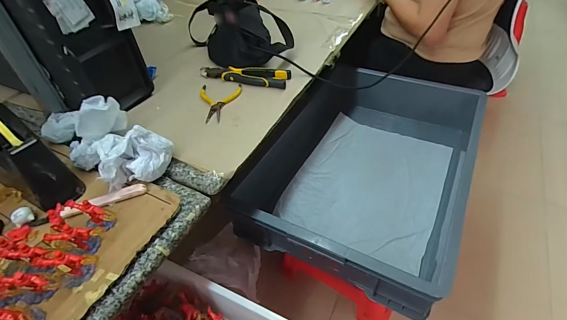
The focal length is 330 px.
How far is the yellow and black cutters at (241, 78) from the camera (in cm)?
68.6
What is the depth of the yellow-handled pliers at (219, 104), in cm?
62.2
